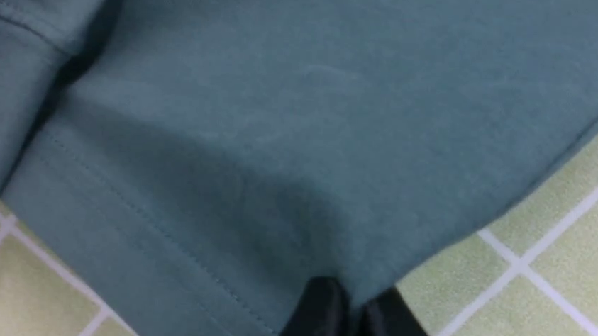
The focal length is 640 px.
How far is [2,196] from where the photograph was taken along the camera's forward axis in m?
0.186

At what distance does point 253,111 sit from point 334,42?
0.028m

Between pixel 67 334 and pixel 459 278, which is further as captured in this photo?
pixel 67 334

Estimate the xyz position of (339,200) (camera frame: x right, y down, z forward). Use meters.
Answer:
(0.010, 0.008, 0.157)

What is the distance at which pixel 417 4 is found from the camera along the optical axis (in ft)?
0.522

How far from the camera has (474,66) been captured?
0.158 m

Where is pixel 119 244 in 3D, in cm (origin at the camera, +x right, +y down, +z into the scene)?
(-4.9, 2.1, 17.9)

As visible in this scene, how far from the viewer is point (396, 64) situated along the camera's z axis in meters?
0.162

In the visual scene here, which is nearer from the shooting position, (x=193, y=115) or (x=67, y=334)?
(x=193, y=115)

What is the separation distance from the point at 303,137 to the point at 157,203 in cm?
4.5

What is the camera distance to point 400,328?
9.4 centimetres

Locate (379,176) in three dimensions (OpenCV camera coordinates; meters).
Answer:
(0.020, 0.002, 0.159)

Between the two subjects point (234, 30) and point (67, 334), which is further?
point (67, 334)

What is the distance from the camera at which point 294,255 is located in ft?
0.530

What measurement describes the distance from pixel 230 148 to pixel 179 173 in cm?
1.7

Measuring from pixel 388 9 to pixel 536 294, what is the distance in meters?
0.087

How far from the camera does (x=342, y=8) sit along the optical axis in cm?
16.3

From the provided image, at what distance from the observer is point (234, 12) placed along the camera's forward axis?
0.169 metres

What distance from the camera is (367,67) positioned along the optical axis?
0.164 metres

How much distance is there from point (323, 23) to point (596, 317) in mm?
108

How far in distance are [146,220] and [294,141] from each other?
0.047 m
